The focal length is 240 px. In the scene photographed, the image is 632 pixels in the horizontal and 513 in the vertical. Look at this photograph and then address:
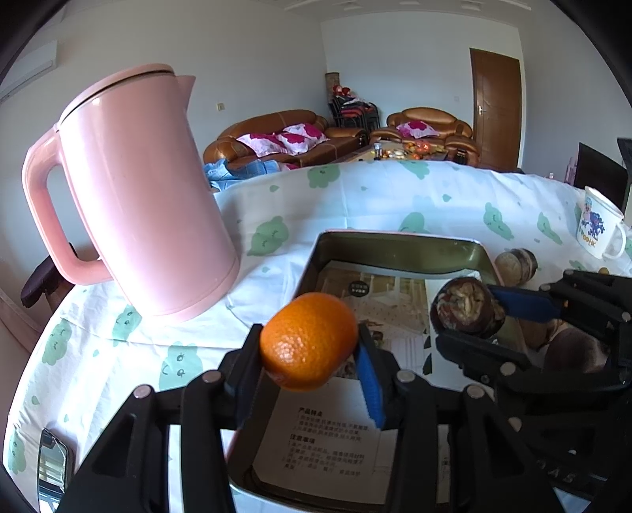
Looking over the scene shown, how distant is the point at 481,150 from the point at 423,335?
4.425 meters

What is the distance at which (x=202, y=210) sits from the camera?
0.664 feet

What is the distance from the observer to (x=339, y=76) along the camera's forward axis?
10.942ft

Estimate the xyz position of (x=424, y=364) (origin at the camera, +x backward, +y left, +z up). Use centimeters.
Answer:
(-14.6, -8.1, -6.7)

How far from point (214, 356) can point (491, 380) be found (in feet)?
0.609

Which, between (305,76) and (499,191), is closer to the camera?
(499,191)

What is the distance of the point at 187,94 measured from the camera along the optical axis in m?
0.158

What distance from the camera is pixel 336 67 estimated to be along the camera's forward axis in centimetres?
323.1

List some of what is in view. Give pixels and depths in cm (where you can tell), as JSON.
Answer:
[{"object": "rectangular tin tray", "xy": [395, 238], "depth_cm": 19.9}, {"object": "printed mug", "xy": [599, 229]}]

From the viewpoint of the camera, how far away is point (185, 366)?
167 mm

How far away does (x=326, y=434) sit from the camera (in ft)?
0.394

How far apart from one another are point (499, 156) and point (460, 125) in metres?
0.983

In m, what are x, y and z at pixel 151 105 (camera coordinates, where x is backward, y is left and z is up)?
(-0.124, 0.121, 0.127)

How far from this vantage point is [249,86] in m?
2.324

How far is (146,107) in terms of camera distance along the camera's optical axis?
120 millimetres

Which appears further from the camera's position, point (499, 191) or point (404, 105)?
point (404, 105)

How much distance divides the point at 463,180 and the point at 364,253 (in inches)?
8.61

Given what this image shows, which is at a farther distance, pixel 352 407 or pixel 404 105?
pixel 404 105
